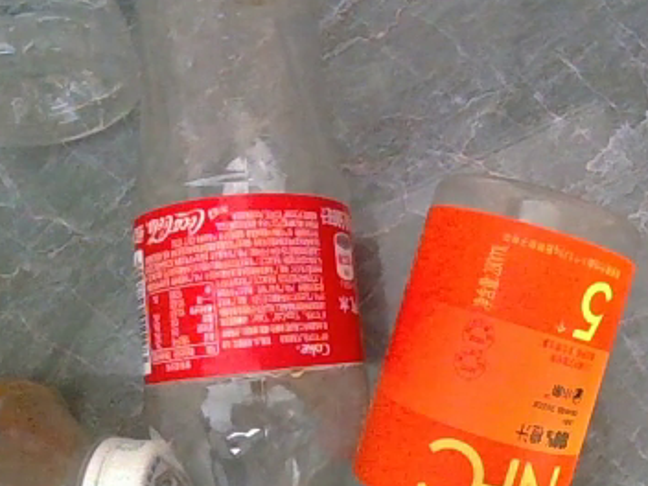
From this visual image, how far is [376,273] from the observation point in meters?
0.239

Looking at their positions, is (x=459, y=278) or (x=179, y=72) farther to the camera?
(x=179, y=72)

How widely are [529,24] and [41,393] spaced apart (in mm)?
195

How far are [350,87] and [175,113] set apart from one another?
74 millimetres

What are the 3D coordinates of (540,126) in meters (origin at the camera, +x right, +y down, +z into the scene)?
(0.072, -0.039, 0.234)

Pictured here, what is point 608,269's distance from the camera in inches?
6.70

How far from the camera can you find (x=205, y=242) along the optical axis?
18.7cm

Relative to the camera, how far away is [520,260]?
0.550 feet

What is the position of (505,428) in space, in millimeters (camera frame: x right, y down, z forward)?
(43, 44, 165)

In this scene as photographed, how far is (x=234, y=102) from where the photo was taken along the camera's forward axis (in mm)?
195

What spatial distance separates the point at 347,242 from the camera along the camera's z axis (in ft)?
0.670

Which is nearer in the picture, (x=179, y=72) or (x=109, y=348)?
(x=179, y=72)

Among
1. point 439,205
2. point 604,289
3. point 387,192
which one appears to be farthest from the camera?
point 387,192

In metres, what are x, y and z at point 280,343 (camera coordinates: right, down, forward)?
(-0.011, 0.025, 0.182)

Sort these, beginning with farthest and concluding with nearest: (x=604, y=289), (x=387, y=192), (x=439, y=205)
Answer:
(x=387, y=192), (x=439, y=205), (x=604, y=289)

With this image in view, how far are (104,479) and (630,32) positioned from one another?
0.698 feet

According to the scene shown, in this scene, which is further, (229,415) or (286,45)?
(286,45)

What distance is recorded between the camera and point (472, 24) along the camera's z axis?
245mm

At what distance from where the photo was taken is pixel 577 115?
0.762 feet

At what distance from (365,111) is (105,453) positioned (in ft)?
0.444

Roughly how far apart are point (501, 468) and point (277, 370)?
0.060m

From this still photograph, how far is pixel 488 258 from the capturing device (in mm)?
171

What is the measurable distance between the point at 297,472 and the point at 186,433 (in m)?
0.031
